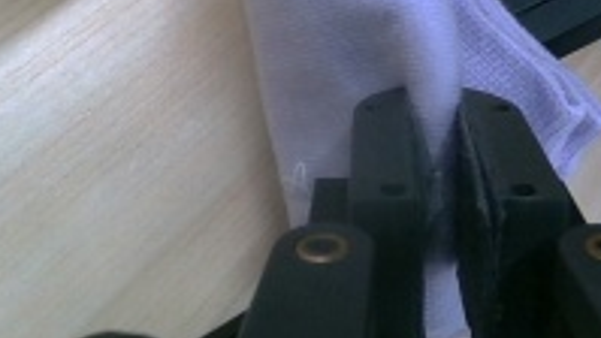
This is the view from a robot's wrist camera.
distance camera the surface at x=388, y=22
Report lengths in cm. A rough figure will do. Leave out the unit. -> 9
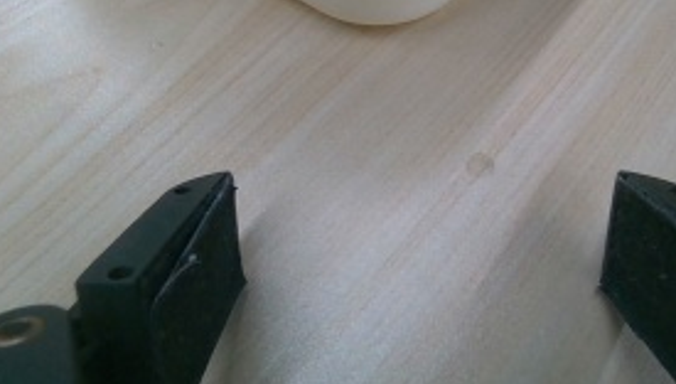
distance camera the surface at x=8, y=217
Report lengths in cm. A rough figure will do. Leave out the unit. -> 11
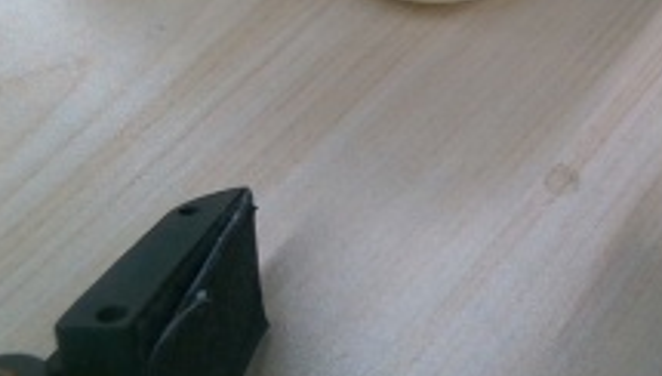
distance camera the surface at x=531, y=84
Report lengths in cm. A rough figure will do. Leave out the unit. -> 12
